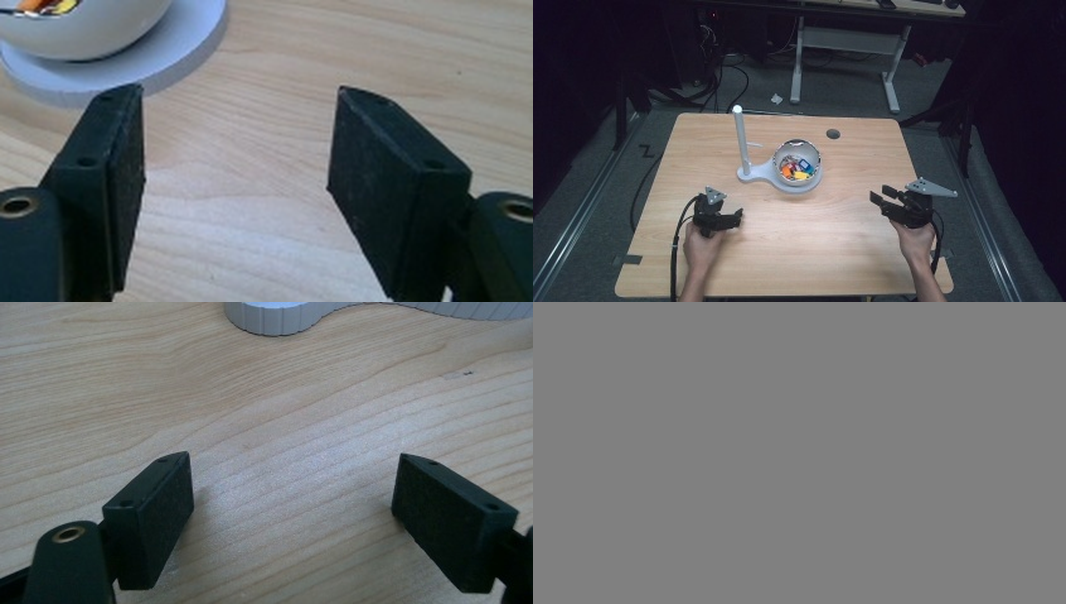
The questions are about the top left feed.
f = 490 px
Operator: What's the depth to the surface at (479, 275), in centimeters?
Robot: Estimated at 7 cm.
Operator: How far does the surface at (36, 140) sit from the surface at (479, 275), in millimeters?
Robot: I get 267 mm.
